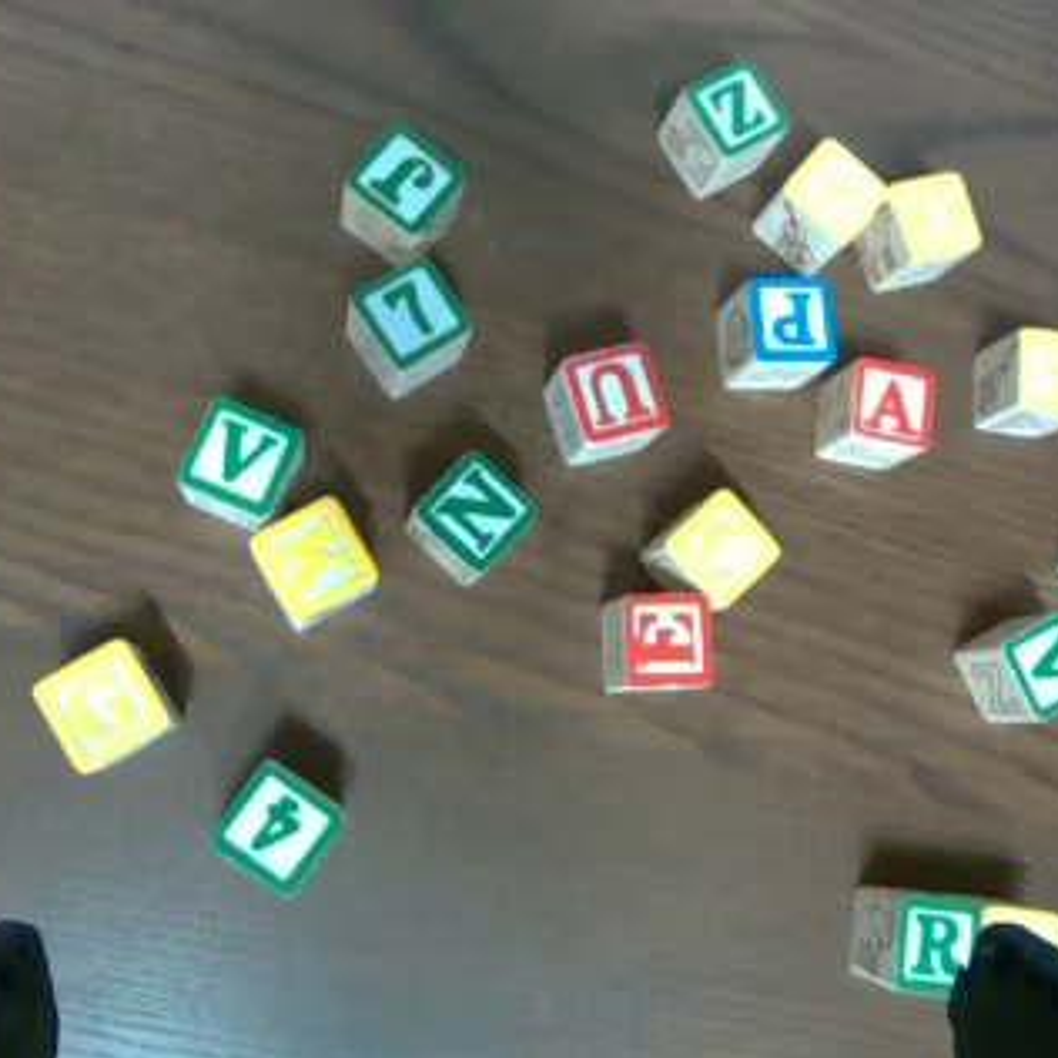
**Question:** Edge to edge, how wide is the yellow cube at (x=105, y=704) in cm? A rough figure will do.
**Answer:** ~3 centimetres

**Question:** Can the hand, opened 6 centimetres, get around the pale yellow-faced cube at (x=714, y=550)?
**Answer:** yes

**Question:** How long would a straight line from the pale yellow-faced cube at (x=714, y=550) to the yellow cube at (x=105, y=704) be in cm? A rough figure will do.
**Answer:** ~20 centimetres

